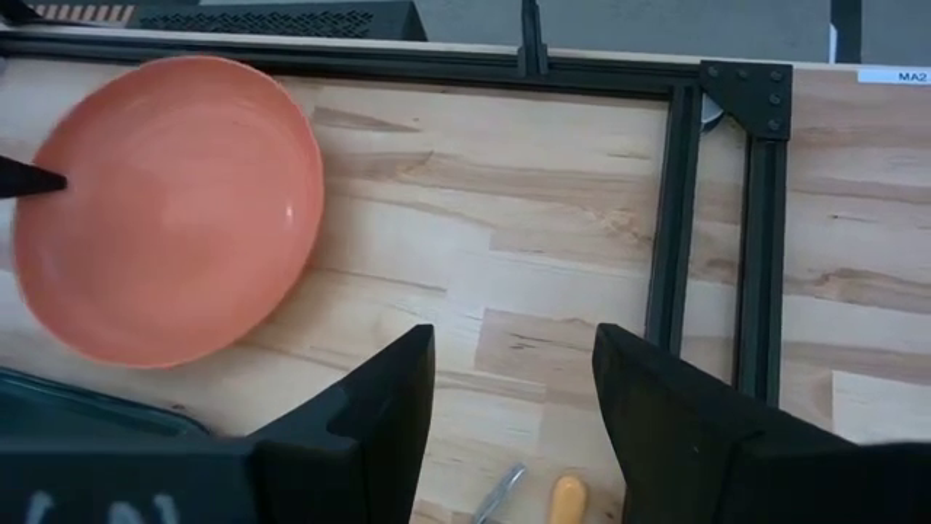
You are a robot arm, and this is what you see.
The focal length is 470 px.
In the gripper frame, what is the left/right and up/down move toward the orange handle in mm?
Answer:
right 49; down 176
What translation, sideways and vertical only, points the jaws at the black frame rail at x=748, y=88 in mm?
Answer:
right 184; up 57
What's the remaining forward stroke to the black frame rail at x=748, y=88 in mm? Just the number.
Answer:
259
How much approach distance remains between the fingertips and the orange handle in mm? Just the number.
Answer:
125
